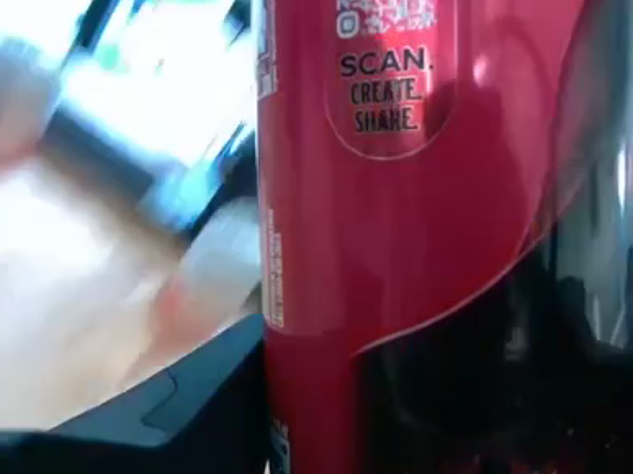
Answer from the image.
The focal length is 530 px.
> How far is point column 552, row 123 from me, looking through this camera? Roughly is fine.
Maybe 6 centimeters.
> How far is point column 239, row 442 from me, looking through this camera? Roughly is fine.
Maybe 8 centimeters.
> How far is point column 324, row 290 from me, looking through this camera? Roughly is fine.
Maybe 7 centimeters.
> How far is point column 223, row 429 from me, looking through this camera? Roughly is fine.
Maybe 7 centimeters.
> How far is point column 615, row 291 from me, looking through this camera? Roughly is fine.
Maybe 6 centimeters.
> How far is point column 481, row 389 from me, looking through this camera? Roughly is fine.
Maybe 6 centimeters.
